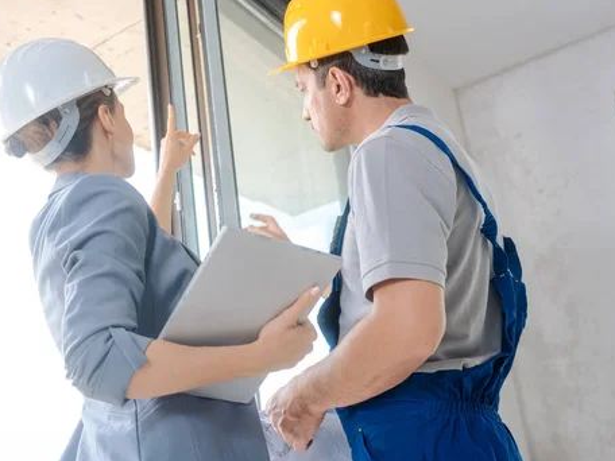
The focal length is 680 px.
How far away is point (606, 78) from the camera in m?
3.46

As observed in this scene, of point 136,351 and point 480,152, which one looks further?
point 480,152

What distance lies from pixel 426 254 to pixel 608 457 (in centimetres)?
248

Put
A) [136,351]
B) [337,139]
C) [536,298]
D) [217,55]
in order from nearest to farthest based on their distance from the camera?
[136,351], [337,139], [217,55], [536,298]

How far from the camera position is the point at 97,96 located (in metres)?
1.29

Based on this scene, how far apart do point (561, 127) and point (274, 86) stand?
1.66 m

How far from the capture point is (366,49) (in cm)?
149

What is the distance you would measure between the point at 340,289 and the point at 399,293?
228mm

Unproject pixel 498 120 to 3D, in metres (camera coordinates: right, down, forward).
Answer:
(1.02, -0.59, 3.71)

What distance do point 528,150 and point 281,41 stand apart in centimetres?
154

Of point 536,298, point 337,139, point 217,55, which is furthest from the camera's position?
point 536,298

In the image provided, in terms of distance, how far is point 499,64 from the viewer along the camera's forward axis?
3.73 metres

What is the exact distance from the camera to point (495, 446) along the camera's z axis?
3.72ft

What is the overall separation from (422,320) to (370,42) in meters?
0.70

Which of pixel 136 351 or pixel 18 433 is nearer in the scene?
pixel 136 351

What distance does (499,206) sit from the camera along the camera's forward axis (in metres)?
3.62

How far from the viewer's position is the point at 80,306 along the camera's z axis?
893 millimetres

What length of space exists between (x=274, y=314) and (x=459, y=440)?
0.37 metres

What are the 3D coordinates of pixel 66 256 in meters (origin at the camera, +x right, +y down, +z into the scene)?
(-0.34, 0.04, 0.95)

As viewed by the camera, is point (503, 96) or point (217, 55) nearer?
point (217, 55)

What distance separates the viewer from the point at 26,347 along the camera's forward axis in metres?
2.86

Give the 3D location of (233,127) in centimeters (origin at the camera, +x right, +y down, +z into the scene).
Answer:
(-25, -35, 227)

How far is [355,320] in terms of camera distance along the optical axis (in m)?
1.21
